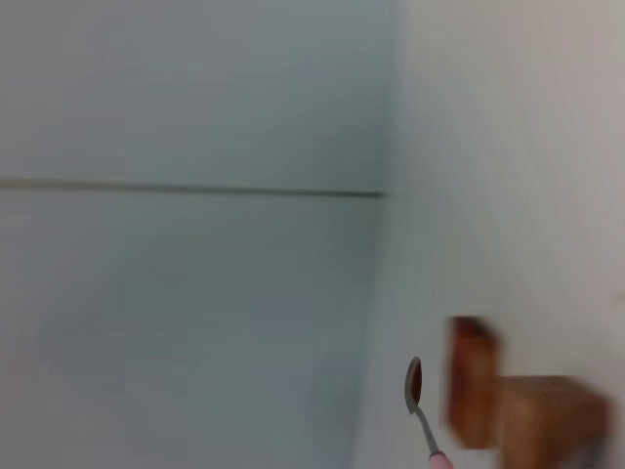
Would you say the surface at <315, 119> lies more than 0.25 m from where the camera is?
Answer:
Yes.
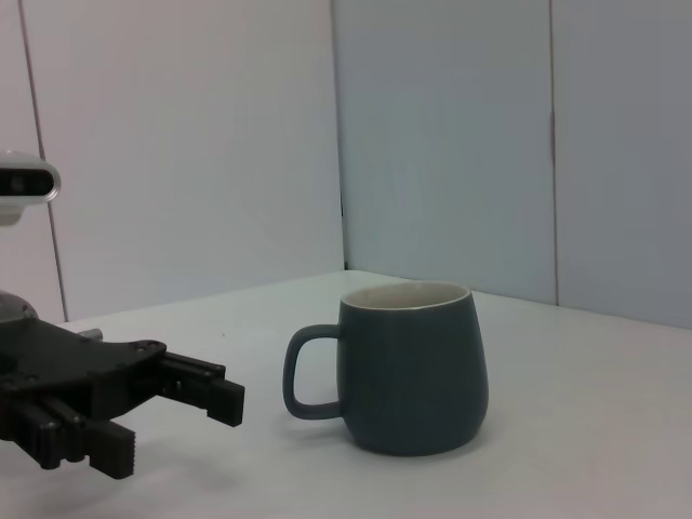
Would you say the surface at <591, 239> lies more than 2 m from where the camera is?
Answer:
No.
